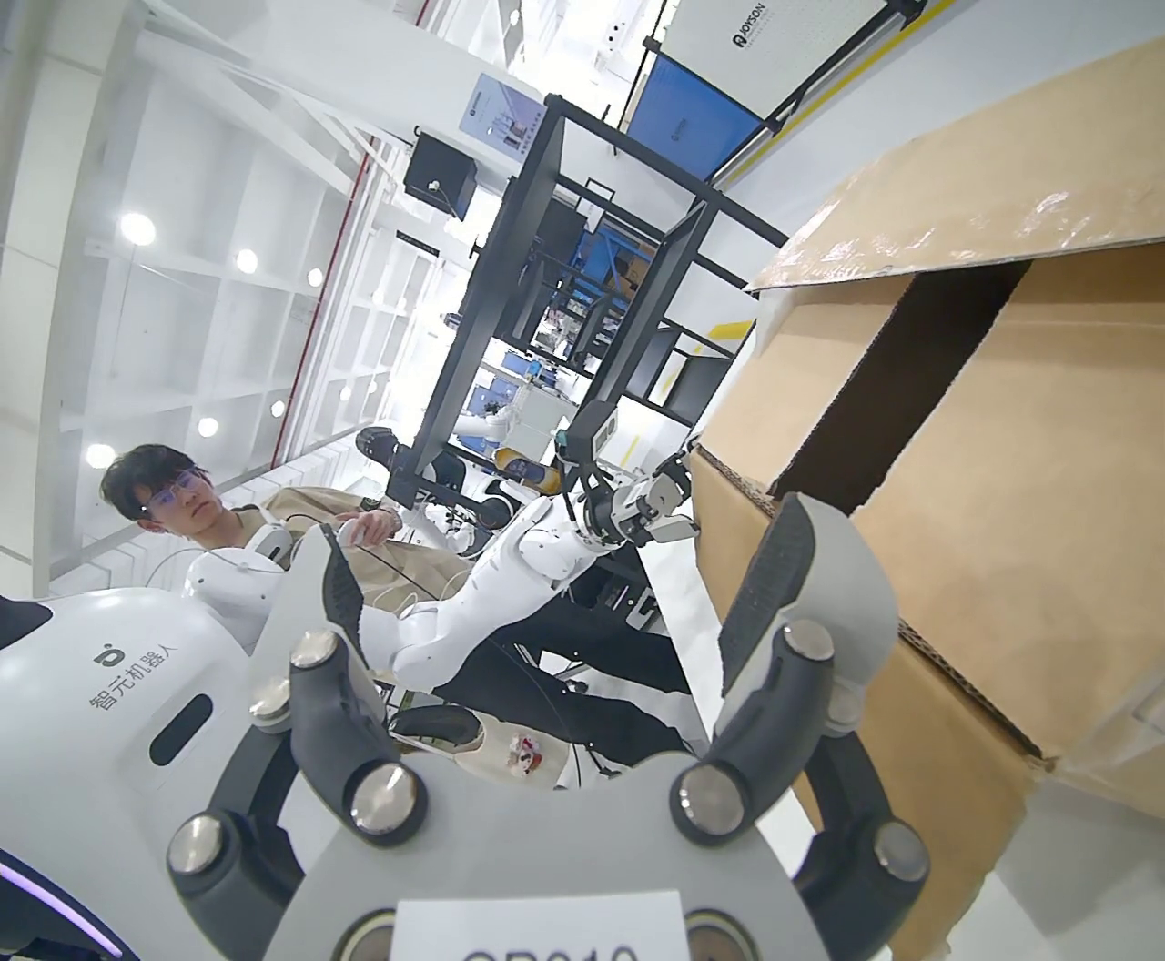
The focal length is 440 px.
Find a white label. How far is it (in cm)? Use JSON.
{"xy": [608, 925], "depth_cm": 4.9}
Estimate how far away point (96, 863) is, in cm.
26.2
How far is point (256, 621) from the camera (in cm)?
55.6
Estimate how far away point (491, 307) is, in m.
0.984
